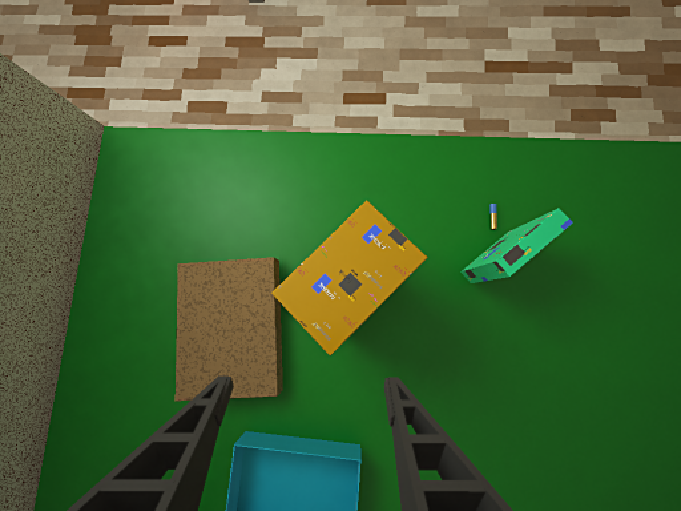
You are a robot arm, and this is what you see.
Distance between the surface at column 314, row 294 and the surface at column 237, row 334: 0.242 m
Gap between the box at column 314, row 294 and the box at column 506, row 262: 0.103 m
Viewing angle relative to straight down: 9 deg
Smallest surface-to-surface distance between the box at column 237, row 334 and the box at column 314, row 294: 0.045 m
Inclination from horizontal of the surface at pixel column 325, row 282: 0 deg
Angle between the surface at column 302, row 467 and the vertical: 90 deg
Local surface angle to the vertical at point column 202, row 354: 90 deg
